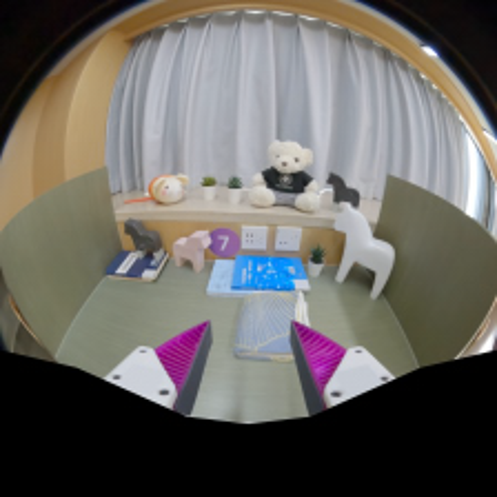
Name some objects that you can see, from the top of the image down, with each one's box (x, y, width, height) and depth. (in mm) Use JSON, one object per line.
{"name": "white plush toy", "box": [248, 140, 72, 73], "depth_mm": 646}
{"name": "black horse figurine", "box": [326, 173, 33, 36], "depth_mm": 645}
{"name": "small potted plant", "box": [226, 175, 18, 29], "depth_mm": 690}
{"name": "white plush toy", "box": [124, 175, 65, 29], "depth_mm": 655}
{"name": "small potted plant", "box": [202, 178, 15, 22], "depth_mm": 723}
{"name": "white horse figurine", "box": [335, 202, 60, 98], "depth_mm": 489}
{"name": "black horse figurine", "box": [124, 220, 38, 35], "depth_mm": 616}
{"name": "white wall socket", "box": [275, 226, 27, 25], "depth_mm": 666}
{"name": "white wall socket", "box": [242, 226, 26, 25], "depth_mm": 670}
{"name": "purple round sign", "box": [209, 229, 31, 28], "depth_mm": 688}
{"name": "pink horse figurine", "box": [173, 231, 38, 42], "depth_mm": 612}
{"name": "small potted plant", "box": [308, 244, 18, 33], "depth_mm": 650}
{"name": "blue book", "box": [106, 251, 63, 31], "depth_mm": 623}
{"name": "blue book", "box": [231, 255, 80, 36], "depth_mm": 633}
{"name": "blue book", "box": [206, 260, 47, 37], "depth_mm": 614}

